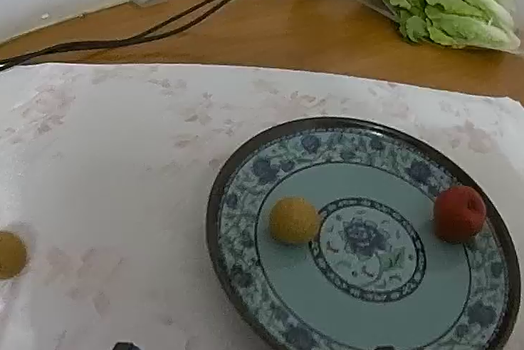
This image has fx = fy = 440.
Working leftmost-first in the camera view, which should be grasped before the other, the yellow-green fruit near x=295, y=220 or the dark red apple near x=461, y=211?
(1) the yellow-green fruit (2) the dark red apple

1

If you listed the objects in the order a Hebrew reader scans a line, which comes last, the yellow-green fruit near x=295, y=220 or the dark red apple?
(1) the dark red apple (2) the yellow-green fruit

2

Should the camera swing left or right to bring the blue patterned plate near x=374, y=279 toward the centre of the view?
(1) right (2) left

1

